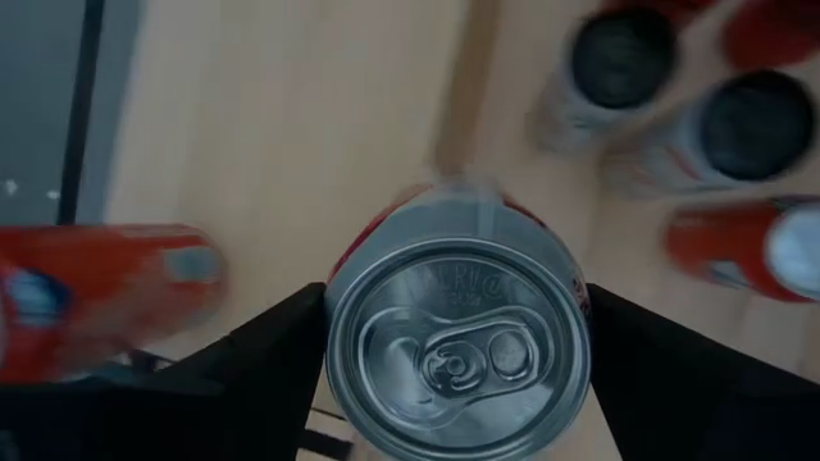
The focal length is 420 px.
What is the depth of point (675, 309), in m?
0.35
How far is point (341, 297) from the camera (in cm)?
8.6
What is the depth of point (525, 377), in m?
0.08
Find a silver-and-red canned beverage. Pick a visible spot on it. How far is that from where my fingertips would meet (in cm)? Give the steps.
Where the fingertips would meet: pixel (451, 307), depth ~ 11.0 cm
Silver-and-red canned beverage: pixel (456, 336), depth ~ 8.4 cm
Ahead = object depth - fingertip depth = 8.4 - 11.0 = -2.6 cm
Right of the fingertips ~ -0.1 cm
Down from the fingertips ~ 0.2 cm
Distance = sqrt(ahead**2 + right**2 + down**2) = sqrt((-2.6)**2 + (-0.1)**2 + 0.2**2) = 2.6 cm
